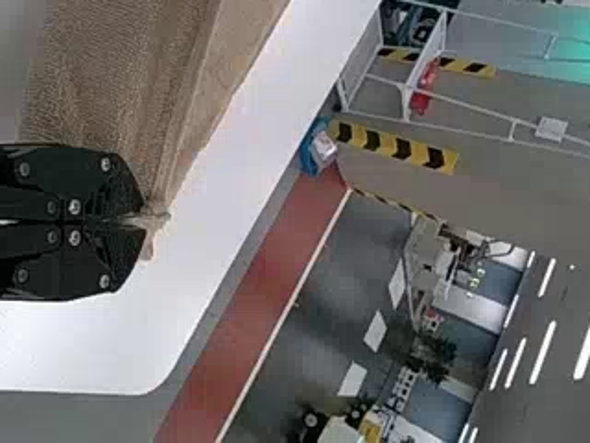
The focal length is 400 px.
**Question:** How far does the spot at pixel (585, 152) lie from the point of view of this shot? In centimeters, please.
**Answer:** 200.6 cm

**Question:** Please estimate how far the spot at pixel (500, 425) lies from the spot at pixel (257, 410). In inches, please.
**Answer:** 281.4 in

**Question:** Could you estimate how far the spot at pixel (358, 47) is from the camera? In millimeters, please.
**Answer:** 2360 mm

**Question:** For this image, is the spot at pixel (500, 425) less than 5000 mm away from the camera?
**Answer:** no

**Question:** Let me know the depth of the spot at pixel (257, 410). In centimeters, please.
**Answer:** 332.0 cm

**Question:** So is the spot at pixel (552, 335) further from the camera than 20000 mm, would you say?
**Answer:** no

